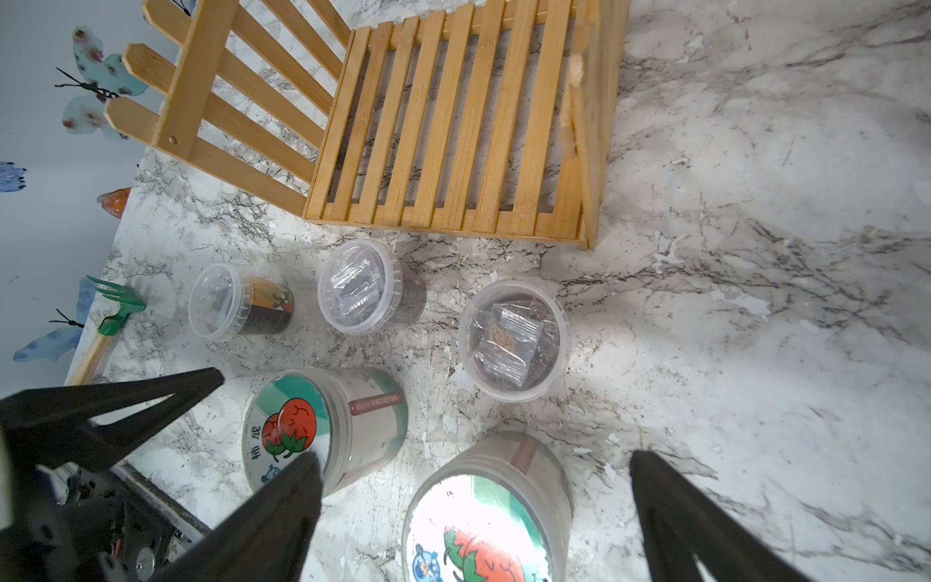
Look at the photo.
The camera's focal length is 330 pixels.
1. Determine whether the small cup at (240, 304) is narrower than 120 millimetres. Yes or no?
yes
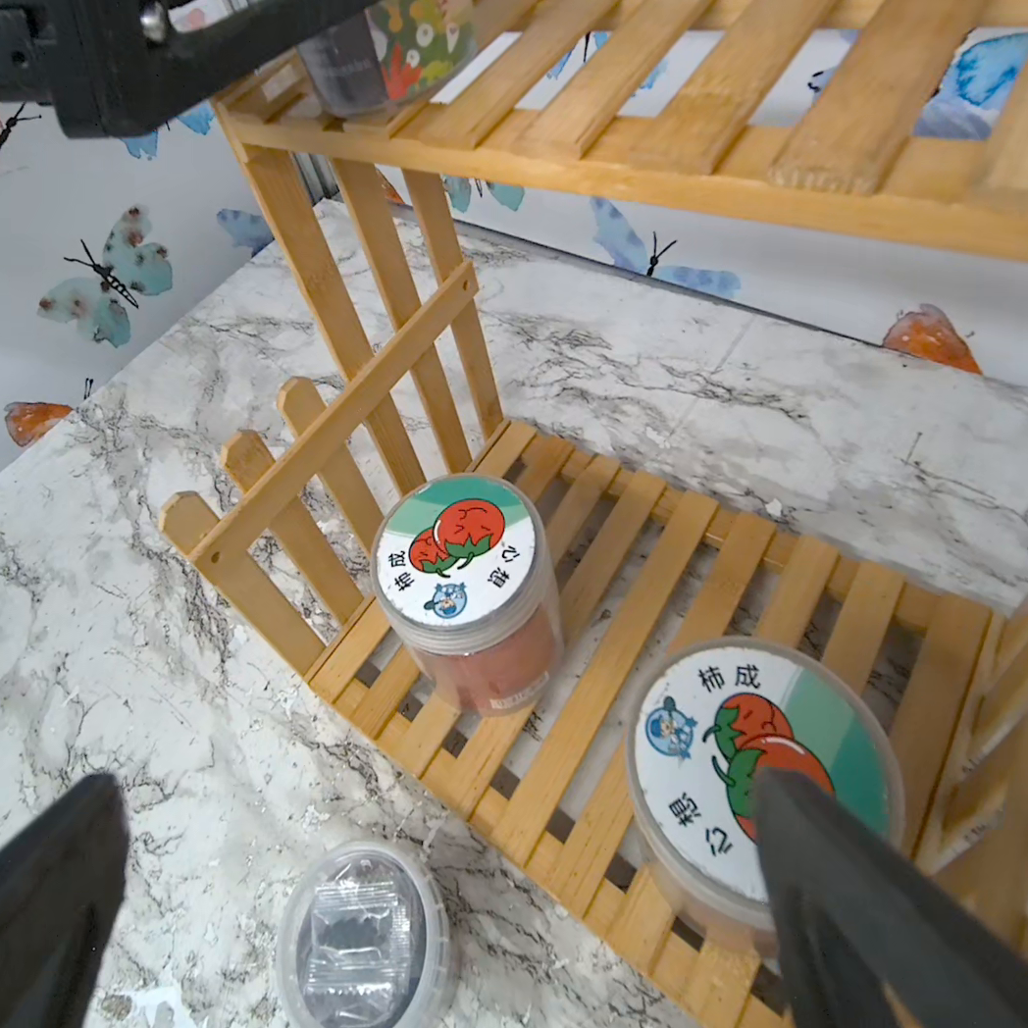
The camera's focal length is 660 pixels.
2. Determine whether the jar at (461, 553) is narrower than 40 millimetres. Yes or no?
no
